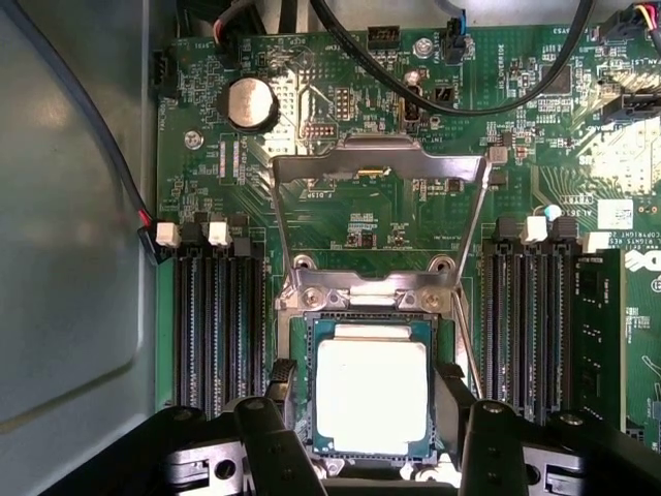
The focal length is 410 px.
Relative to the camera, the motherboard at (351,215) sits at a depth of 0.164 metres.
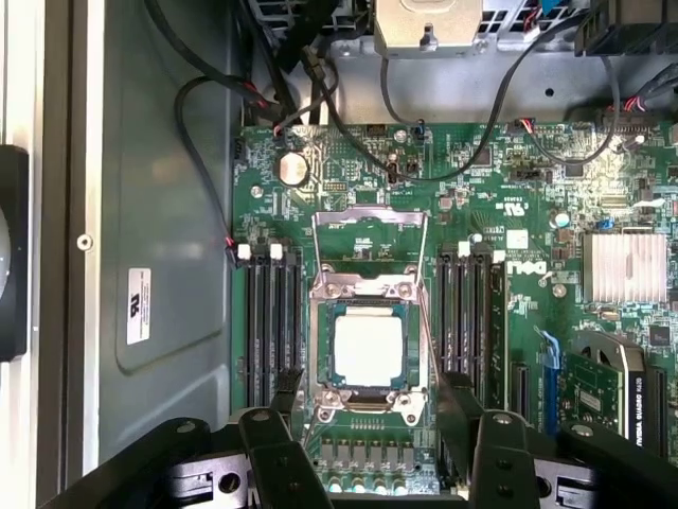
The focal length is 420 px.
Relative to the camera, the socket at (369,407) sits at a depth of 0.264 metres.
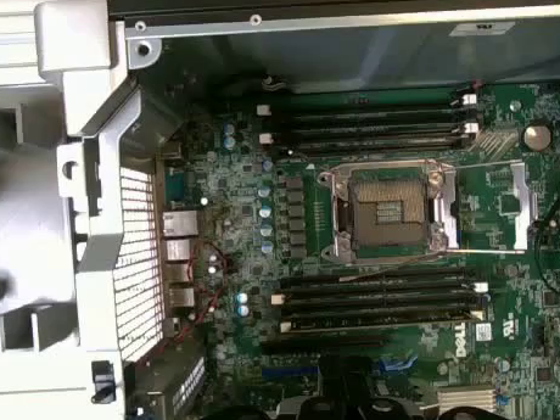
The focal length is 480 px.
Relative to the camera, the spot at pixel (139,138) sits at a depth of 0.264 metres.
